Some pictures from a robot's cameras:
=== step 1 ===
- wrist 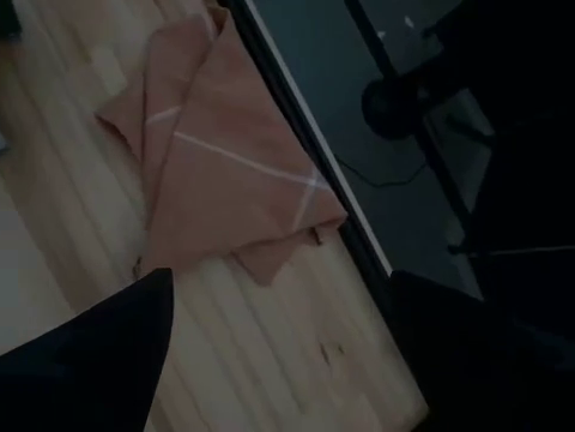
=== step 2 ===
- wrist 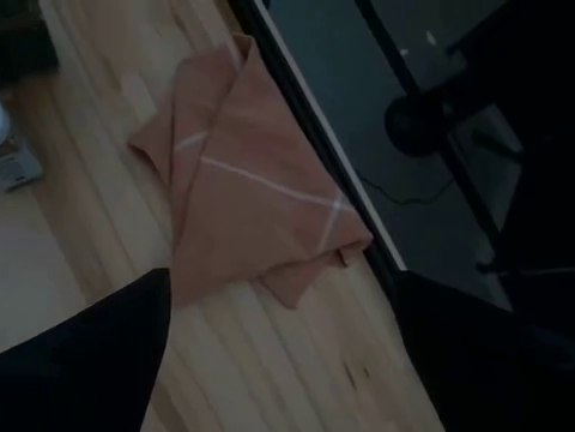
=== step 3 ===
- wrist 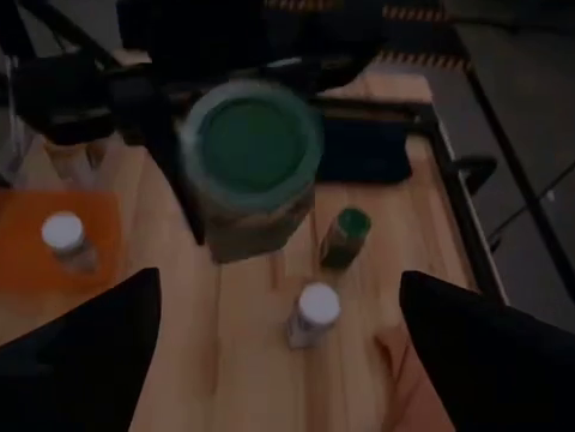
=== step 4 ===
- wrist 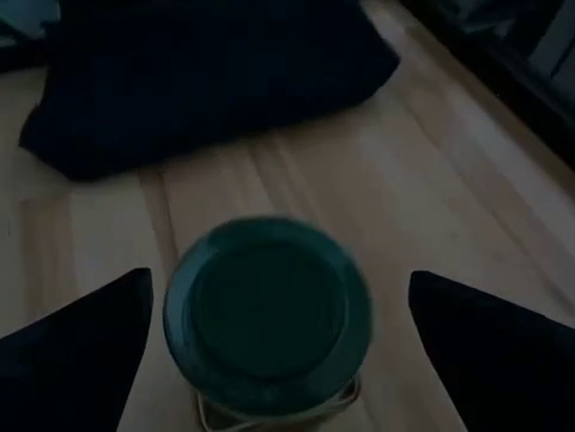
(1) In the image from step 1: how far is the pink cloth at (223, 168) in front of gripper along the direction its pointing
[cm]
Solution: 28.3 centimetres
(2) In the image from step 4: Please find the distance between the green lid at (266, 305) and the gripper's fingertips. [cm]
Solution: 2.5 centimetres
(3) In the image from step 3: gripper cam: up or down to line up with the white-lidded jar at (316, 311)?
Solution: down
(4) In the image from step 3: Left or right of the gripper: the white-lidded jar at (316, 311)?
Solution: right
